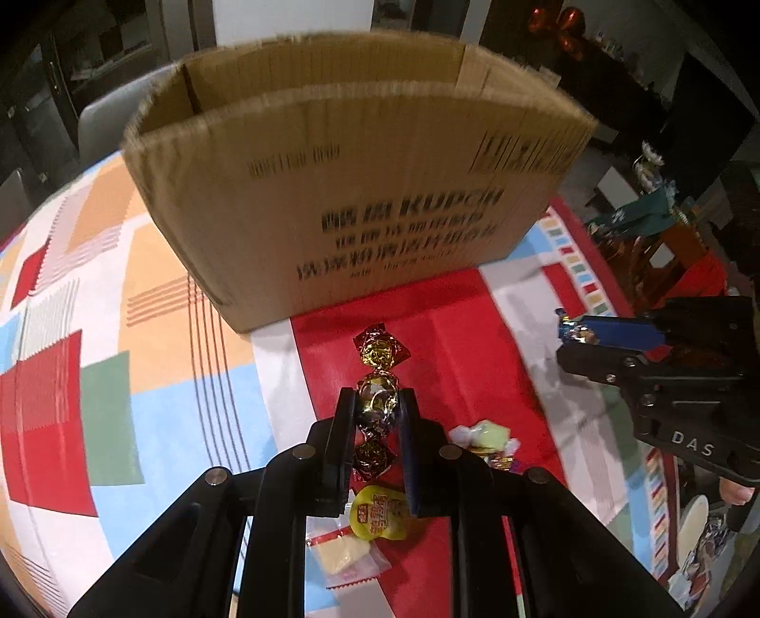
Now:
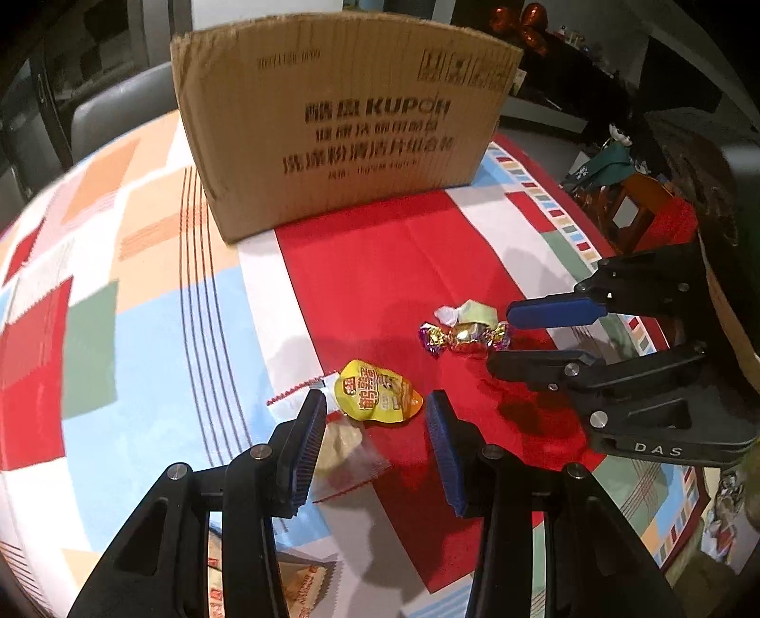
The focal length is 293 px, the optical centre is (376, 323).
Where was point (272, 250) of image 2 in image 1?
[288, 347]
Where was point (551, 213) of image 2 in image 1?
[585, 289]
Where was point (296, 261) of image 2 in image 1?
[313, 362]
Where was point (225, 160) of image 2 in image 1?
[227, 275]
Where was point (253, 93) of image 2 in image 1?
[250, 206]
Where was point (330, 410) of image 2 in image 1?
[344, 525]
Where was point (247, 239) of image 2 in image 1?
[260, 329]
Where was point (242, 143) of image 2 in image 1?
[245, 258]
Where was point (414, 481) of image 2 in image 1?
[409, 574]
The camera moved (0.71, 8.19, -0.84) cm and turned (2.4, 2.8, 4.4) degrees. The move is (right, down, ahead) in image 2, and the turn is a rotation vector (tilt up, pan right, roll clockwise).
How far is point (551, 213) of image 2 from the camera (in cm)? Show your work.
Match in image 1: (585, 289)
Lens distortion: too large to triangulate
Depth by eye ≈ 26.9 cm
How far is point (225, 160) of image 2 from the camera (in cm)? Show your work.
Match in image 1: (227, 275)
Lens distortion: too large to triangulate
Depth by eye ≈ 13.4 cm
